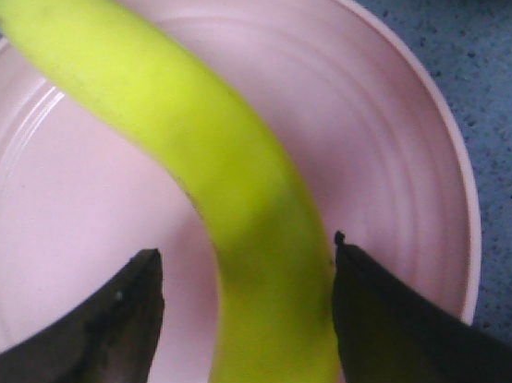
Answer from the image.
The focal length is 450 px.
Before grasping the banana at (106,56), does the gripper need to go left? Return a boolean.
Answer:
true
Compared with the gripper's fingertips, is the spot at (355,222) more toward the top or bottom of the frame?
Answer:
top
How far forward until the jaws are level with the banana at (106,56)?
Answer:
46 millimeters
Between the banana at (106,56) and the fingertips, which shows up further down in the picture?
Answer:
the fingertips
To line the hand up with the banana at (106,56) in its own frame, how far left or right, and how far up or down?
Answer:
left: 41 millimeters, then up: 56 millimeters
